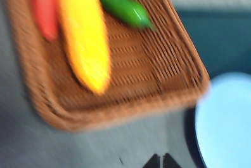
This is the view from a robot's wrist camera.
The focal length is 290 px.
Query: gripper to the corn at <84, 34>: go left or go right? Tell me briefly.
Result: Going by the photo, left.
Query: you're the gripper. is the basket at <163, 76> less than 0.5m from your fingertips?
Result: yes
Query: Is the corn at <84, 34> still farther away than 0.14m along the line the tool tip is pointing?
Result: yes
